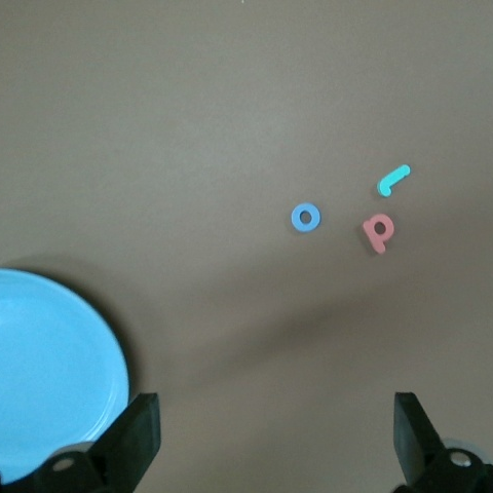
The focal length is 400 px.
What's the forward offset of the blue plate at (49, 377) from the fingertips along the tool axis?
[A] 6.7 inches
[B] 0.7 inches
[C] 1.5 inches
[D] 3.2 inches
A
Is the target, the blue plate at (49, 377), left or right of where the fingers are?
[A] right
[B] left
B
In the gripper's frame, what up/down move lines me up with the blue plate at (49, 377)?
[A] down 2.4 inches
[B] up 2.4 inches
A
